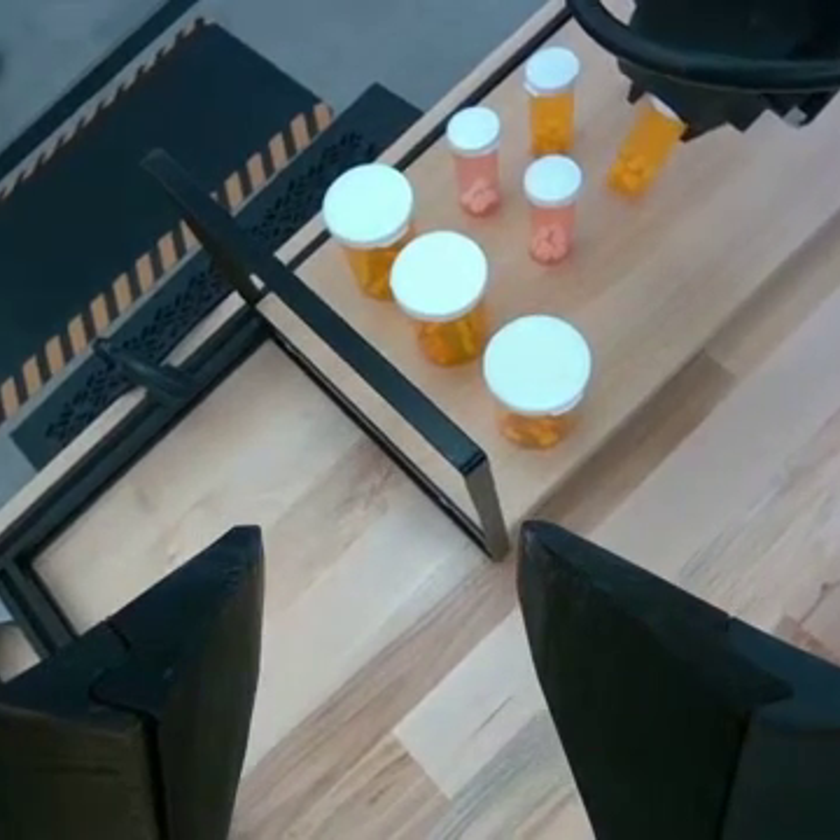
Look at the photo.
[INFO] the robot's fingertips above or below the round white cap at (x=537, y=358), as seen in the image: below
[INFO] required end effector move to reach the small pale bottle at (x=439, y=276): 4.5 centimetres right, 0.1 centimetres up and 26.0 centimetres forward
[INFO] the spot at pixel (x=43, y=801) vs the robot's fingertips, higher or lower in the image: lower
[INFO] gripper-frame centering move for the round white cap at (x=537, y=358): 8.4 centimetres right and 2.8 centimetres down
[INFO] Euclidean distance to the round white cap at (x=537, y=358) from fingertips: 23.9 centimetres
